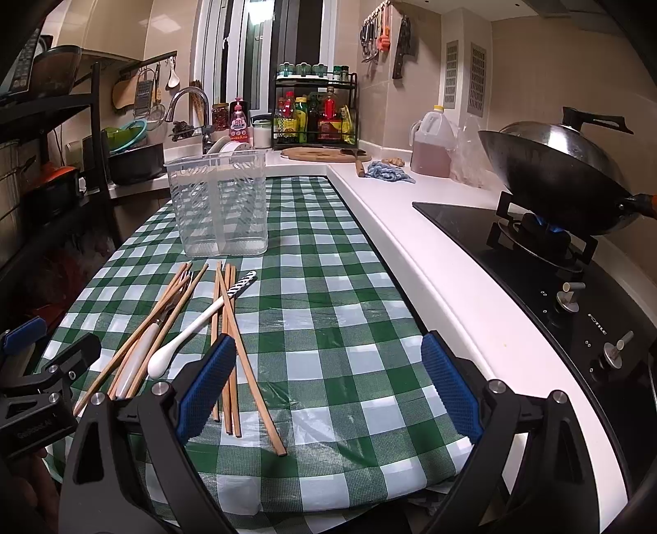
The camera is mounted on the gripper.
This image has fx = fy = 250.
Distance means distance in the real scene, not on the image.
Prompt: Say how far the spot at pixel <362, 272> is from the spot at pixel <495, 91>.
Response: 89.0 cm.

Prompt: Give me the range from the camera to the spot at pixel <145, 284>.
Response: 29.1 cm.

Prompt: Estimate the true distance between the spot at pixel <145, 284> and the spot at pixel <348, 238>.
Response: 33.4 cm.

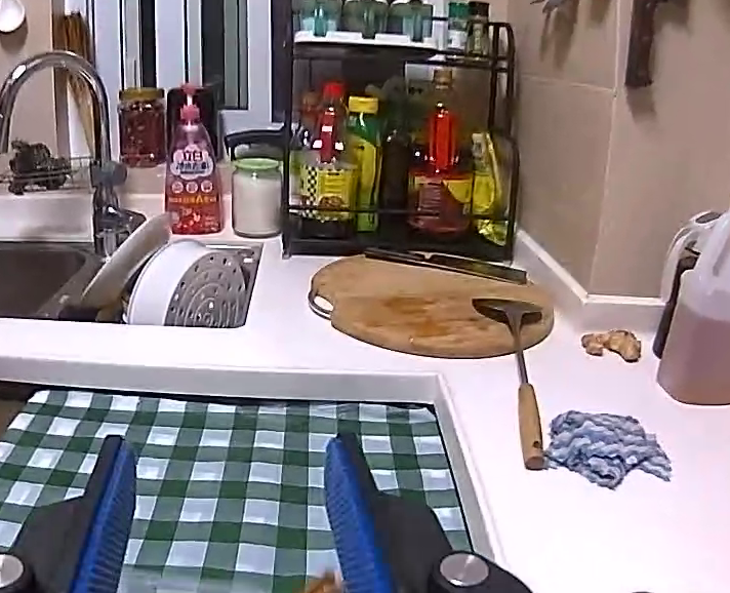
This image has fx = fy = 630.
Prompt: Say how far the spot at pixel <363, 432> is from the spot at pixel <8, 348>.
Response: 44.2 cm.

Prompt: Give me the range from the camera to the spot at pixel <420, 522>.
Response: 9.4 cm.

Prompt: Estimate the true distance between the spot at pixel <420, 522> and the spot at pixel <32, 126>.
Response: 127.0 cm.

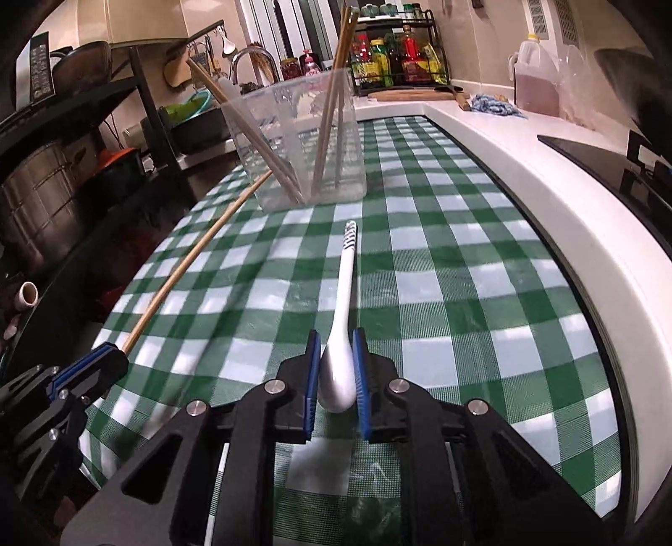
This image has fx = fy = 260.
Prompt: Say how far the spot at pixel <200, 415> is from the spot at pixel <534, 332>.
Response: 18.1 cm.

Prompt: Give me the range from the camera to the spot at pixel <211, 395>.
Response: 14.2 cm.

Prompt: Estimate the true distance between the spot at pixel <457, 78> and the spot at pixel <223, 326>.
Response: 111.3 cm.

